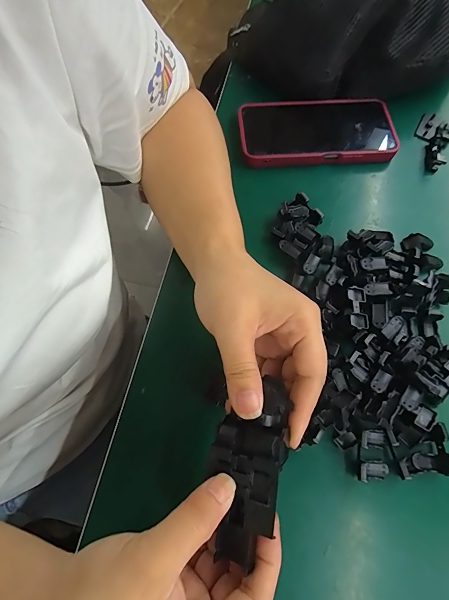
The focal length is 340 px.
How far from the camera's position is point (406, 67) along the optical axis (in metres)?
0.36

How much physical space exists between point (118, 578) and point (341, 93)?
1.496 feet

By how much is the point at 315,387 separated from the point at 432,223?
10.08 inches

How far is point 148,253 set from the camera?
3.704 feet

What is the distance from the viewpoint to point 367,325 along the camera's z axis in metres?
0.27

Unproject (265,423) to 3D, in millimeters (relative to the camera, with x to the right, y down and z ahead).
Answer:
(24, 72, 194)

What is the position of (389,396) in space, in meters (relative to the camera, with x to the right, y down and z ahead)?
(0.124, 0.073, 0.250)

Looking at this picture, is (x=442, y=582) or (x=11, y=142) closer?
(x=11, y=142)

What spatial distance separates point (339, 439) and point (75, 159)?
0.876ft

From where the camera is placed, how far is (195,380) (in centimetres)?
26.8

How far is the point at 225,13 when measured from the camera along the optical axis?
2.578 feet

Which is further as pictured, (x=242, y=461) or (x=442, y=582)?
(x=442, y=582)

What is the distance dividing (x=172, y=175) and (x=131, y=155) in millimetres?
37

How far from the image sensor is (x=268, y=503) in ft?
0.58

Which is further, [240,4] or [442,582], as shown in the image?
[240,4]

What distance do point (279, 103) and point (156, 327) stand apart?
0.29 meters

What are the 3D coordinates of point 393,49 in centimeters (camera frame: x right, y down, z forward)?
(17.7, -26.1, 35.4)

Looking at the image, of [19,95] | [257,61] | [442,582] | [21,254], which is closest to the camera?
[19,95]

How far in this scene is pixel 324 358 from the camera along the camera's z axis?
7.73 inches

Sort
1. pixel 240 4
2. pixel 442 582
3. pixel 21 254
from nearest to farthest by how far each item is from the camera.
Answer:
1. pixel 21 254
2. pixel 442 582
3. pixel 240 4

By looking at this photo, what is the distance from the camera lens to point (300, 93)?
378mm

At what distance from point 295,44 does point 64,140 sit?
31.4 centimetres

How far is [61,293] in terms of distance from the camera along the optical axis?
8.97 inches
